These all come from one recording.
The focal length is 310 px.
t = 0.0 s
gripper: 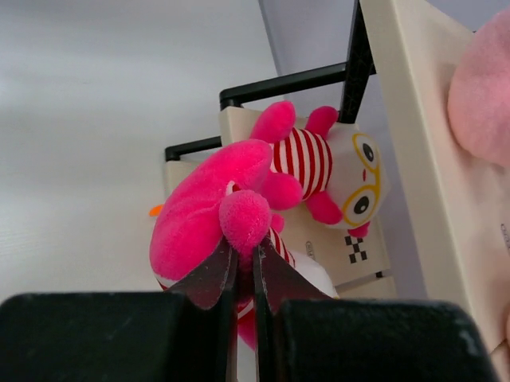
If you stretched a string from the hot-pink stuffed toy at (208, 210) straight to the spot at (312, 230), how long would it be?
25.8 centimetres.
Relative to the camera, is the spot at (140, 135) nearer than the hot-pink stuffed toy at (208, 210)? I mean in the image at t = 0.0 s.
No.
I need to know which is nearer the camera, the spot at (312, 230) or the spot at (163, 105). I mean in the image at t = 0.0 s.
The spot at (312, 230).
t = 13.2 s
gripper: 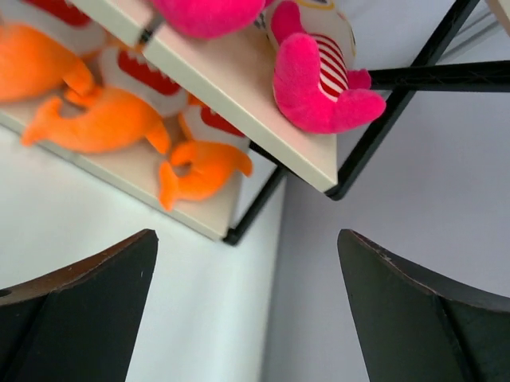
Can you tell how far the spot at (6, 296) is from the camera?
7.2 centimetres.
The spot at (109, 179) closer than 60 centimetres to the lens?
Yes.
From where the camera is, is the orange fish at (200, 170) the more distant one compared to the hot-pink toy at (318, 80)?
Yes.
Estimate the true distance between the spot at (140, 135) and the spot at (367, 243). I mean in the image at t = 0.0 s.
40.3 centimetres.
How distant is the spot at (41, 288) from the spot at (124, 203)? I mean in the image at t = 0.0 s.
15.8 centimetres.
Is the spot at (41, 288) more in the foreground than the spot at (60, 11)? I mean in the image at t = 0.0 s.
Yes.
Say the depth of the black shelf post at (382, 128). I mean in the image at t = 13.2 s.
36.5 centimetres.
